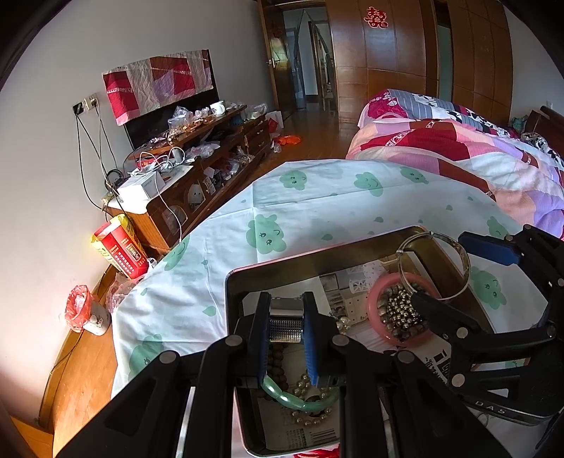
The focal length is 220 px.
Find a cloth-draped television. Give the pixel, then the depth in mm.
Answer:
(158,84), 896 mm

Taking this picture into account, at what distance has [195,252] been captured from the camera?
257 mm

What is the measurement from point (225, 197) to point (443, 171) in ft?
4.23

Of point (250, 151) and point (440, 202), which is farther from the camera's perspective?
point (250, 151)

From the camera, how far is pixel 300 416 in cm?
12.4

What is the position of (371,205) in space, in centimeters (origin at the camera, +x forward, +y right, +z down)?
(28.6, 12.3, -5.2)

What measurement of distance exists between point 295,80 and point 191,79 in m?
2.90

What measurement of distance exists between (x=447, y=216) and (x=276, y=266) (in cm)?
26.0

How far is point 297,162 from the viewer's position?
0.41m

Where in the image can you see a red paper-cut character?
(375, 17)

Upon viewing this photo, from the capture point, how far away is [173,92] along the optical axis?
3.365 feet

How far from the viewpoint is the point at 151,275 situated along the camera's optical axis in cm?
24.4

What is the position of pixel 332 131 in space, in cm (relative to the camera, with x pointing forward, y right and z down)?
(241.5, 59.9, -139.5)

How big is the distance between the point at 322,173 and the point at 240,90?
7.189 ft

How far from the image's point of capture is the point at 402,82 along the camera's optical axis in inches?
73.44

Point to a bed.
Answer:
(458, 155)

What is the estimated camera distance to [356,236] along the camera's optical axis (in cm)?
25.4

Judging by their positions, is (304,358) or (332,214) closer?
(304,358)

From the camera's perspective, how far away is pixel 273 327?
10.4cm

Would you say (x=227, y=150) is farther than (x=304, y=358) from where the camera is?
Yes
